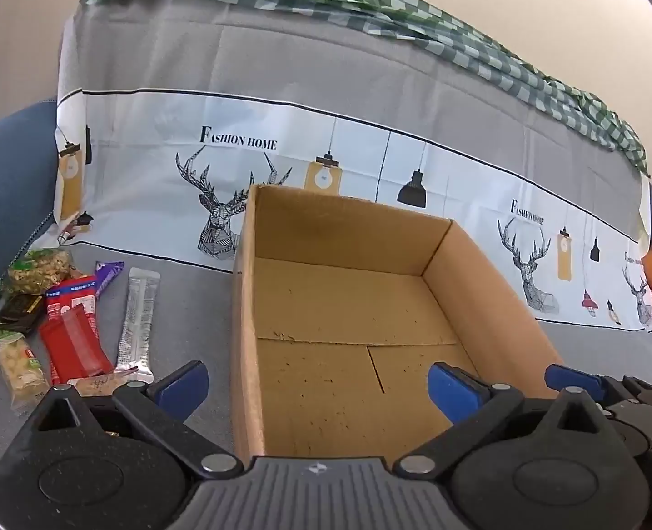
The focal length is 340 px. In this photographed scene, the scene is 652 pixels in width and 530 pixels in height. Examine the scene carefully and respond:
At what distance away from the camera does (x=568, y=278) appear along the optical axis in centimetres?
67.3

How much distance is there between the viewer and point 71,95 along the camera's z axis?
345 mm

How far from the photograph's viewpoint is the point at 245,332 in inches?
7.92

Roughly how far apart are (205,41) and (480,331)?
0.59m

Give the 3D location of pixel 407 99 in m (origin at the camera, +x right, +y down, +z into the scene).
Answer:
(0.146, -0.296, 0.539)

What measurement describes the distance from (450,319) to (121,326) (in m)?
0.40

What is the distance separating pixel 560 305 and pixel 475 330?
0.43 m

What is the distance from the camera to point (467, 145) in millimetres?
588

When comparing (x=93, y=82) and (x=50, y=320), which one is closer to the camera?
(x=50, y=320)

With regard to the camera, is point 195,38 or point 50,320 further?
point 195,38

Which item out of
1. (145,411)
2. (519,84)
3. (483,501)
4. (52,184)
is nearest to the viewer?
(483,501)

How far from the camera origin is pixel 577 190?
68.3cm

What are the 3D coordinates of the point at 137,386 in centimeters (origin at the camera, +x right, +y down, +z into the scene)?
(-5.9, 3.7, 8.8)

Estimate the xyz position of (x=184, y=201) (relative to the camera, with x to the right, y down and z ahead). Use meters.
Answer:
(-0.221, -0.102, 0.491)

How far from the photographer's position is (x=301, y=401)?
0.943 ft

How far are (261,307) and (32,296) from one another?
0.27 m

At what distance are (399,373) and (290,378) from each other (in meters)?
0.12

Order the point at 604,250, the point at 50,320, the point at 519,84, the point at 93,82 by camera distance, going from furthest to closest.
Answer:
the point at 604,250 > the point at 519,84 > the point at 93,82 > the point at 50,320

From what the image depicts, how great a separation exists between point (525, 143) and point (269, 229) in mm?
597

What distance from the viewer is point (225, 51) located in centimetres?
44.9

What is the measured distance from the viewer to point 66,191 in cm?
37.0

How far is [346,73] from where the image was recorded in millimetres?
505

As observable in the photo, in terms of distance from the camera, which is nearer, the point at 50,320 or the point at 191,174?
the point at 50,320
